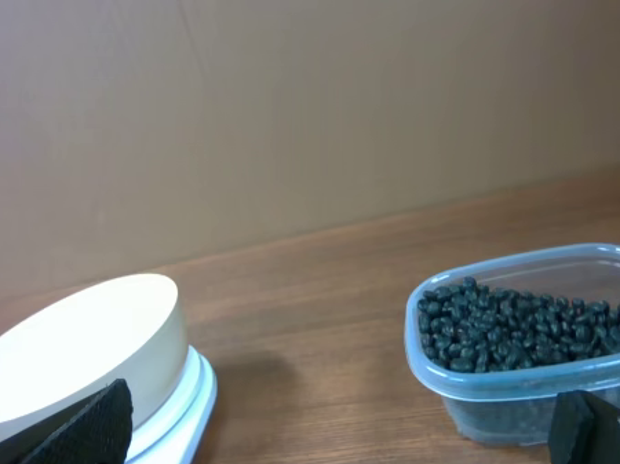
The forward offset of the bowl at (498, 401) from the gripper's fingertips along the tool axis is 4 inches.
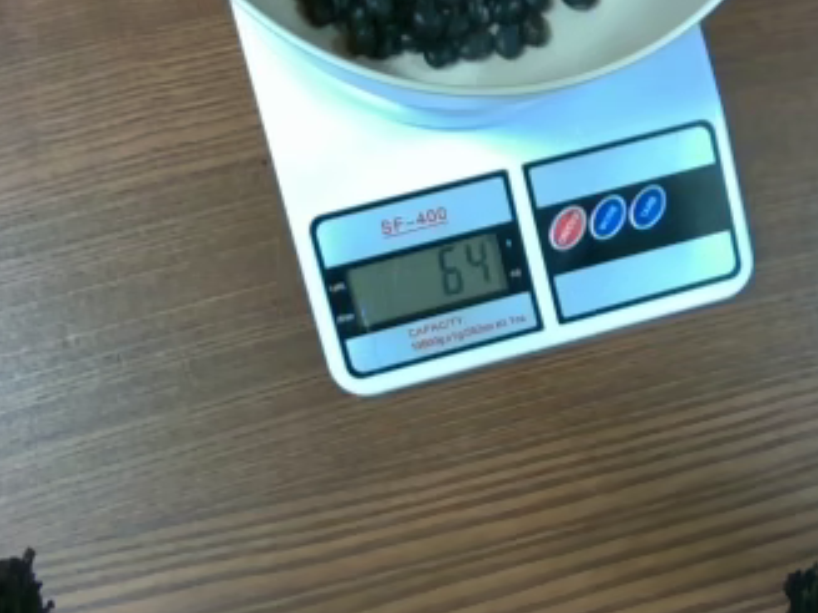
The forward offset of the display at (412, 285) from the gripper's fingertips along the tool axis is 7 inches.
